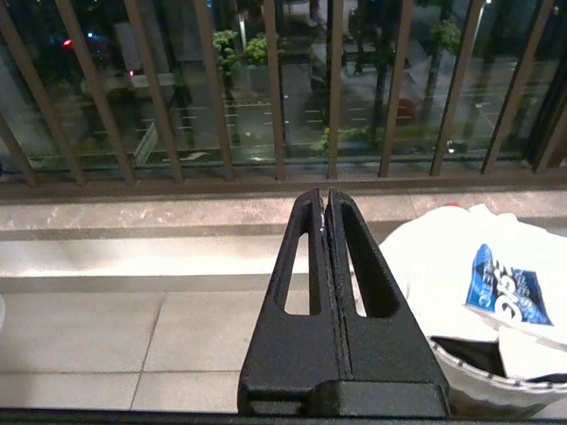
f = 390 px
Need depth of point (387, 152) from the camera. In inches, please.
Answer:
36.0
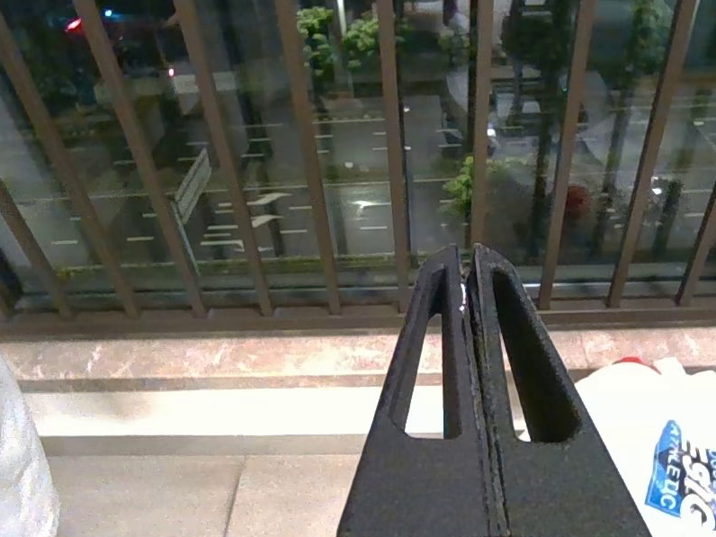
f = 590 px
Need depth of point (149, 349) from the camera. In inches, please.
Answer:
45.5
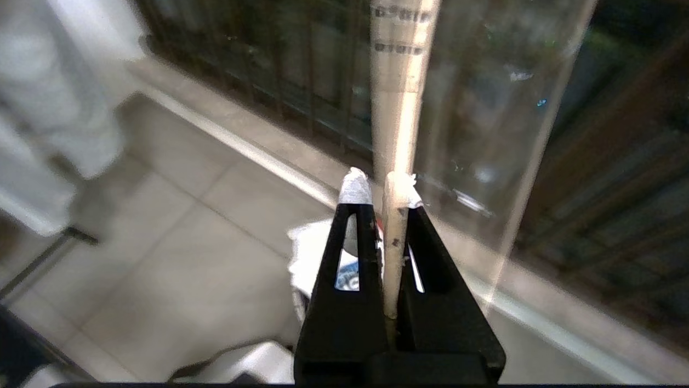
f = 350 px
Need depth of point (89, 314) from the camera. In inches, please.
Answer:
51.1
